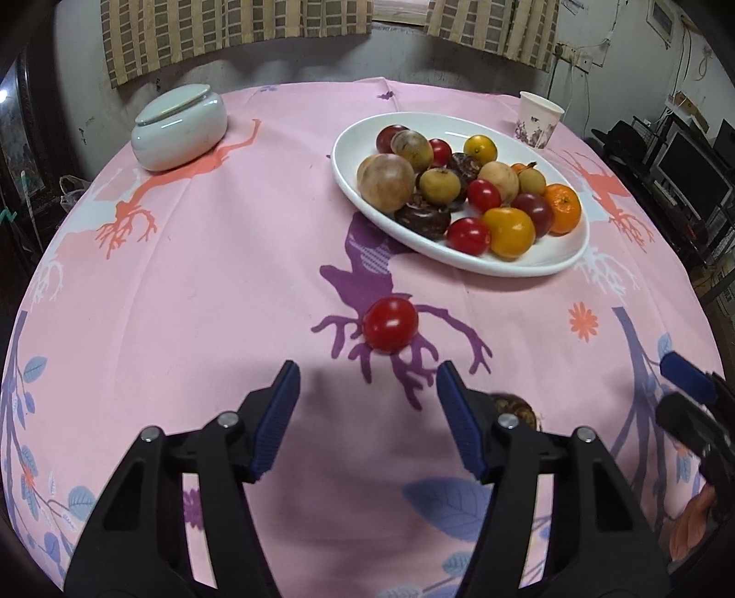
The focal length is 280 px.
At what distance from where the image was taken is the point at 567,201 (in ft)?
0.636

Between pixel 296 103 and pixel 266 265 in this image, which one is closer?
pixel 266 265

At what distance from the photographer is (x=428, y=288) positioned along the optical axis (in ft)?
0.614

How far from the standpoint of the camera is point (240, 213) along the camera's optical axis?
0.216 m

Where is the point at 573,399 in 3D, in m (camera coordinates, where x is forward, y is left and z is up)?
(0.146, -0.142, -0.074)

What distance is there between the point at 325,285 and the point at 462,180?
145mm

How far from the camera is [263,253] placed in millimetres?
194

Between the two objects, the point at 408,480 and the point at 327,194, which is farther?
the point at 327,194

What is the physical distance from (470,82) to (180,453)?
1.172 metres

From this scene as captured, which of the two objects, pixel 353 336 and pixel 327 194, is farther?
pixel 327 194

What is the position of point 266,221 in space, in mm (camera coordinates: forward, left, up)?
(212, 81, 57)

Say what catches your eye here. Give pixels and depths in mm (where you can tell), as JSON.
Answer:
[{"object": "oval white ceramic plate", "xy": [542, 264]}, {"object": "round red cherry tomato", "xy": [391, 324], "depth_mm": 147}, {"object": "monitor", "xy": [689, 169]}]

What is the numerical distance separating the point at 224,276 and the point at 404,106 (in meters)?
0.353

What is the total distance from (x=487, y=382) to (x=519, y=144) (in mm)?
297

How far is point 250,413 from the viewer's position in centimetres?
8.1

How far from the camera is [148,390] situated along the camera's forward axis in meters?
0.131

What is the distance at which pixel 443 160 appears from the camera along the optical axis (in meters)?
0.247

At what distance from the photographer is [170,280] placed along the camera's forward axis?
0.175m
